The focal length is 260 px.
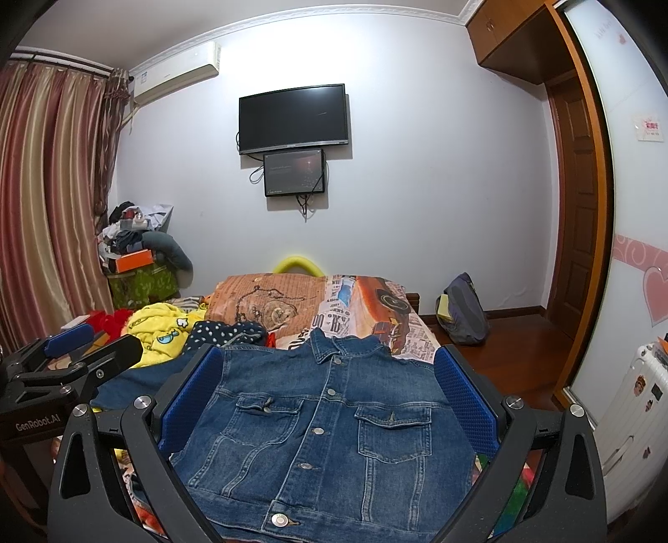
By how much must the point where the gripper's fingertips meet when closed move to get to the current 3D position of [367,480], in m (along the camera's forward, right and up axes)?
(0.111, 0.050, -0.210)

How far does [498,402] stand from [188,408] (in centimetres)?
10.8

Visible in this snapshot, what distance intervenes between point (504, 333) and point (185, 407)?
6.740 ft

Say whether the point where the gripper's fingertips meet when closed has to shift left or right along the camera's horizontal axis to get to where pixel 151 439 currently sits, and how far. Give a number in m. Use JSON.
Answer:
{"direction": "left", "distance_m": 0.050}

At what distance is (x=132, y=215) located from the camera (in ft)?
4.85

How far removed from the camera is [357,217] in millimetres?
1654

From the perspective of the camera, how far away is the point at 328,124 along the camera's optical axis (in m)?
1.43

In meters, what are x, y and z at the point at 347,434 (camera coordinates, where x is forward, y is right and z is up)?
(0.356, 0.035, -0.248)

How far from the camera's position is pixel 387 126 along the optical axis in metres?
1.46

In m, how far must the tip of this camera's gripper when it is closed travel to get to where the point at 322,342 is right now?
0.48

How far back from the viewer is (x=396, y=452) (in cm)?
30.0

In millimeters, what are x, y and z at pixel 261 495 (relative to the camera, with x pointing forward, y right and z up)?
(205, -71, -242)

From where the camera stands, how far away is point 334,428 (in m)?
0.37

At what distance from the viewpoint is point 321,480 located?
231 millimetres

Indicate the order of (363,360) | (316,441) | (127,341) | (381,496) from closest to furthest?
(127,341)
(381,496)
(316,441)
(363,360)

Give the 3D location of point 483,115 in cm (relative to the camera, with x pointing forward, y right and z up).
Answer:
(134.5, 115.8, 119.0)

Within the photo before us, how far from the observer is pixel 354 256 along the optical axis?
5.685ft

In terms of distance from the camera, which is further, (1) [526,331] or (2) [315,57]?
(1) [526,331]

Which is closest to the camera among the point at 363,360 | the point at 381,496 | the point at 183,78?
the point at 381,496

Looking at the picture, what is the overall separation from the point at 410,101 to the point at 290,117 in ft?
2.68

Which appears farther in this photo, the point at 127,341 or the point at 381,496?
the point at 381,496

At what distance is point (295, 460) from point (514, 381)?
1.40 meters

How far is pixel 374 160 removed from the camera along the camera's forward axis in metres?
1.53

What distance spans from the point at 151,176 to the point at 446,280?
2461 millimetres

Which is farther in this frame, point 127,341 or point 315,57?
point 315,57

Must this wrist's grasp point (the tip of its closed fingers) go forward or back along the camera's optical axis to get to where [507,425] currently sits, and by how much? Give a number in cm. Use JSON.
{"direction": "back", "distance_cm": 7.2}

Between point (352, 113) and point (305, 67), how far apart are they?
511mm
